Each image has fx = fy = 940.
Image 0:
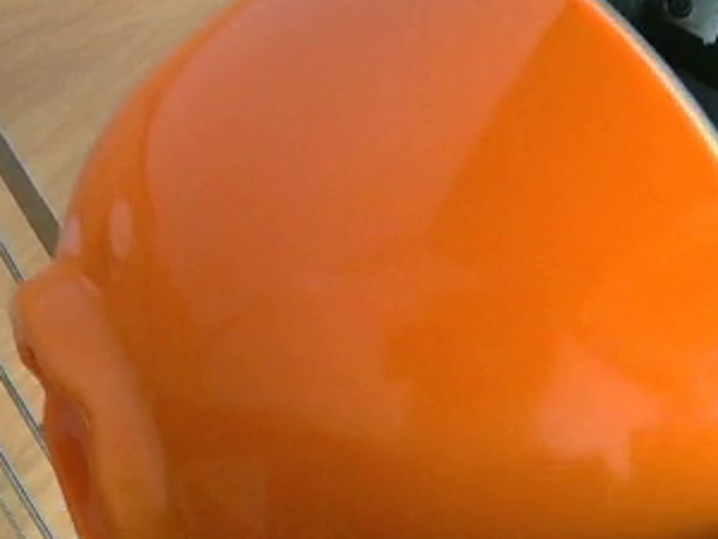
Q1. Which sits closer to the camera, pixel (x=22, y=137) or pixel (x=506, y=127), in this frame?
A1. pixel (x=506, y=127)

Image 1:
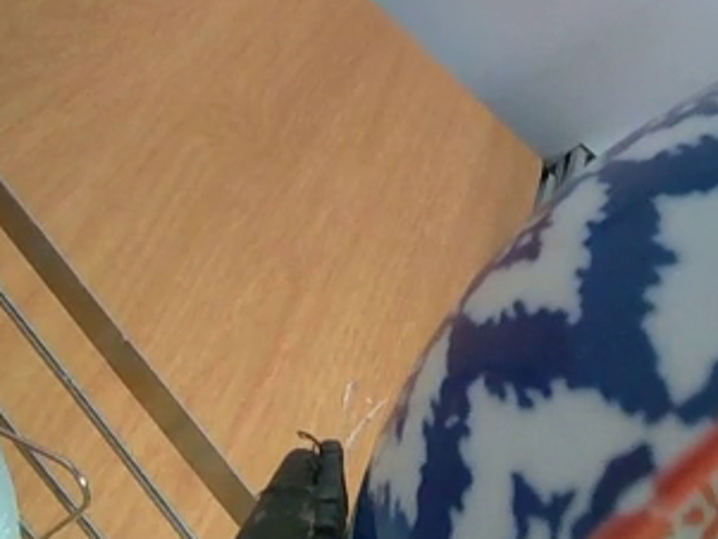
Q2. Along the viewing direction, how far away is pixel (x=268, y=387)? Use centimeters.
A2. 47.4 cm

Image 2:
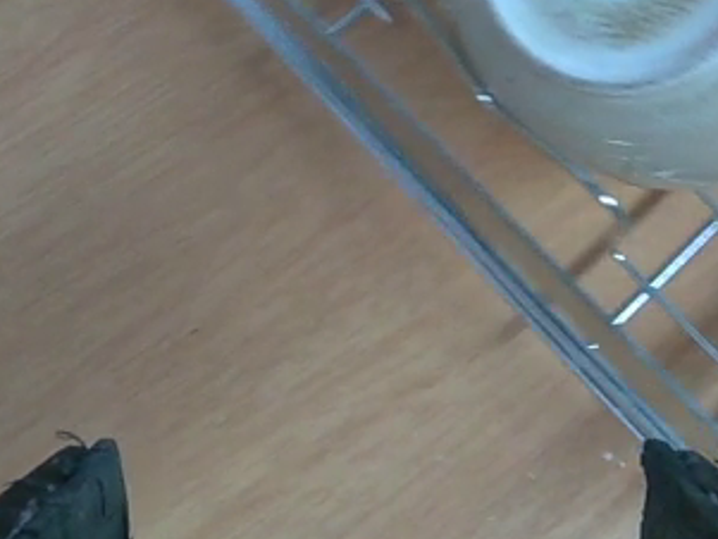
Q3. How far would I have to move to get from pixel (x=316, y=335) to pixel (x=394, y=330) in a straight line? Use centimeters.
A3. 2.2 cm

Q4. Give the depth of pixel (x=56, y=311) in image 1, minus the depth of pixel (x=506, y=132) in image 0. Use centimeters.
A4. 33.5 cm

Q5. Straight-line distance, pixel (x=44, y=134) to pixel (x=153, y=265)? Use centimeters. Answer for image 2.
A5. 5.3 cm

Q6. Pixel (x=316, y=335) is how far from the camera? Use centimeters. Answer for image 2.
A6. 26.5 cm

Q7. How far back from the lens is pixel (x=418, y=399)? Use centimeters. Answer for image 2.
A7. 26.2 cm

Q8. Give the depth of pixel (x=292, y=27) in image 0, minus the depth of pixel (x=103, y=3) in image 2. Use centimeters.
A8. -19.1 cm

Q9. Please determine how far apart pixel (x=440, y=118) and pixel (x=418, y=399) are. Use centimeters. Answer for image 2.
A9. 8.3 cm

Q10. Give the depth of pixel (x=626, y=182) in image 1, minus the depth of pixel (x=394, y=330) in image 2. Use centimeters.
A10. -19.3 cm

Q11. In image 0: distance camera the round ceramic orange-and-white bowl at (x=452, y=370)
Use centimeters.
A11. 8.0 cm

